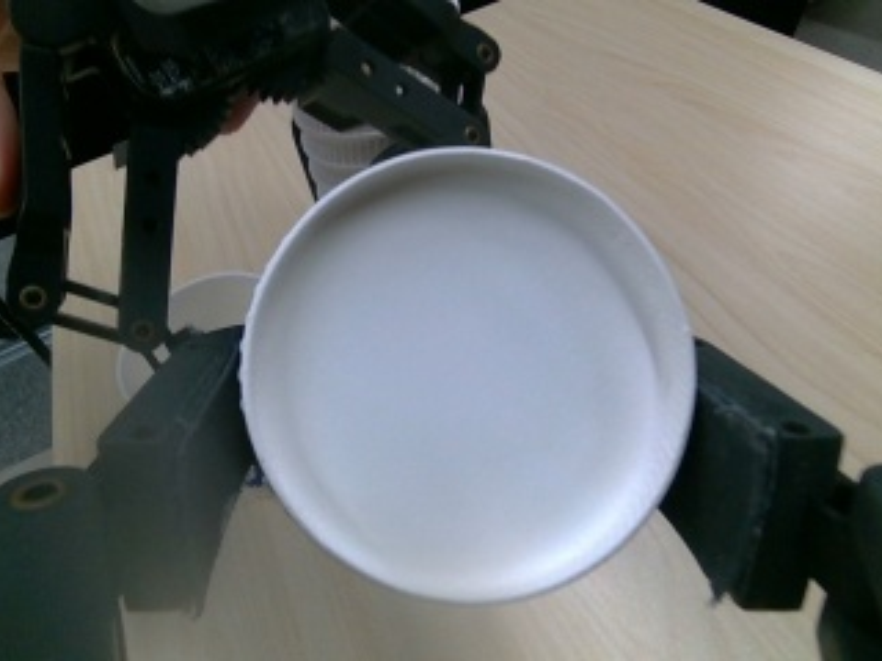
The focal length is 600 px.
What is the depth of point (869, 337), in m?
0.288
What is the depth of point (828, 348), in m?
0.289
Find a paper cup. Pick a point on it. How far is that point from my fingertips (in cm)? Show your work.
Where the fingertips would meet: at (429, 364), depth ≈ 11.2 cm
Paper cup: at (469, 356), depth ≈ 8.1 cm
Ahead = object depth − fingertip depth = 8.1 − 11.2 = -3.1 cm
Right of the fingertips ≈ 0.3 cm
Down from the fingertips ≈ -0.3 cm
Straight-line distance = √(ahead² + right² + down²) = √((-3.1)² + 0.3² + (-0.3)²) = 3.1 cm
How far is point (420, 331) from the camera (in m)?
0.082
